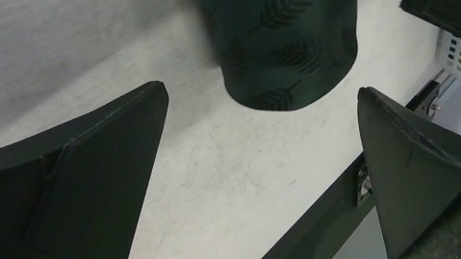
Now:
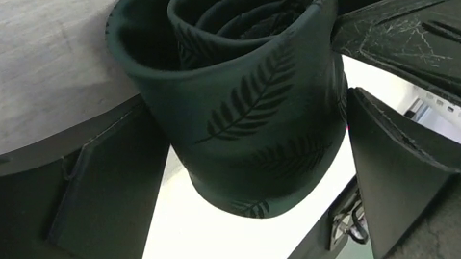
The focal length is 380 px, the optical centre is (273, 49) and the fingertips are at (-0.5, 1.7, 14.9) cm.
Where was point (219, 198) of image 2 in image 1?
[252, 91]
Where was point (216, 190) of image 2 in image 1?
[251, 81]
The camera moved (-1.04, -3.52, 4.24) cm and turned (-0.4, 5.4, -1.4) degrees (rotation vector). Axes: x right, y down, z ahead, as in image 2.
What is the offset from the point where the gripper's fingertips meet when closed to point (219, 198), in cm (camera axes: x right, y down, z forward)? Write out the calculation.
In image 1: (252, 91)
Lens distortion: small
Without the rotation = (252, 91) rotated by (0.4, -5.4, 1.4) degrees = (215, 88)
Disparity in y = 88 − 198 = -110 px
Pixels from centre = 88 − 49 = 39 px
Depth = (focal length × move down − pixels from centre × move ahead) / disparity = (380 × (-3.52) − 39 × 4.24) / (-110) = (-1337.6 − 165.36) / (-110) = -1502.96 / (-110) = 13.7 cm
Right of the camera = (x − centre x) × depth / focal length = (219 − 273) × 13.7 / 380 = -1.9 cm
Down from the camera = (y − centre y) × depth / focal length = (198 − 49) × 13.7 / 380 = 5.4 cm
From the fingertips = (right, down, depth) − fingertips = (-1.9, 5.4, 13.7) − (-0.5, 1.7, 14.9) = (-1.4, 3.7, -1.2) cm
Would closing now pinch that exact spot? maybe
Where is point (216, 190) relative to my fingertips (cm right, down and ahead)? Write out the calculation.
In image 1: (251, 81)
Lens distortion: small
Without the rotation = (251, 81) rotated by (0.4, -5.4, 1.4) degrees = (214, 78)
Disparity in y = 78 − 190 = -112 px
Pixels from centre = 78 − 49 = 29 px
Depth = (focal length × move down − pixels from centre × move ahead) / disparity = (380 × (-3.52) − 29 × 4.24) / (-112) = (-1337.6 − 122.96) / (-112) = -1460.56 / (-112) = 13.0 cm
Right of the camera = (x − centre x) × depth / focal length = (216 − 273) × 13.0 / 380 = -1.9 cm
Down from the camera = (y − centre y) × depth / focal length = (190 − 49) × 13.0 / 380 = 4.8 cm
From the fingertips = (right, down, depth) − fingertips = (-1.9, 4.8, 13.0) − (-0.5, 1.7, 14.9) = (-1.4, 3.1, -1.9) cm
Would closing now pinch that exact spot? maybe
